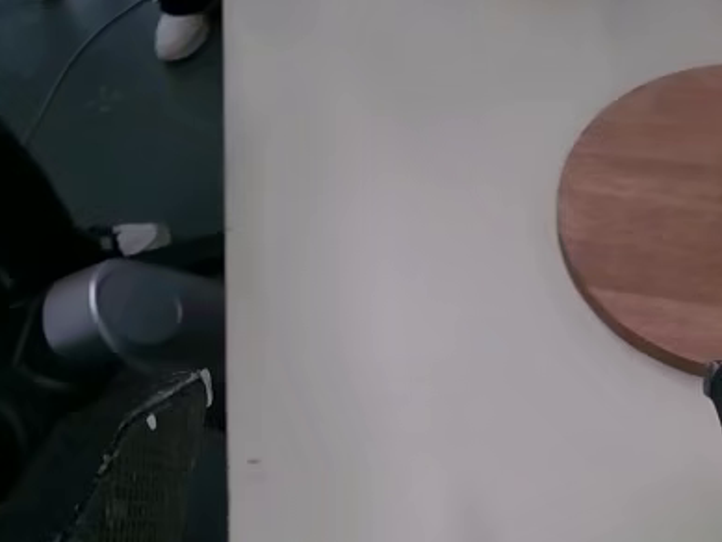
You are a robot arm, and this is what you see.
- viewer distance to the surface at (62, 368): 45.0 centimeters
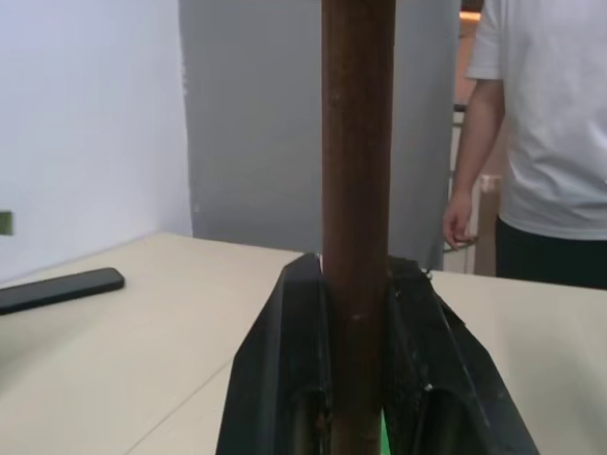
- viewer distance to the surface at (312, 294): 7.3 centimeters
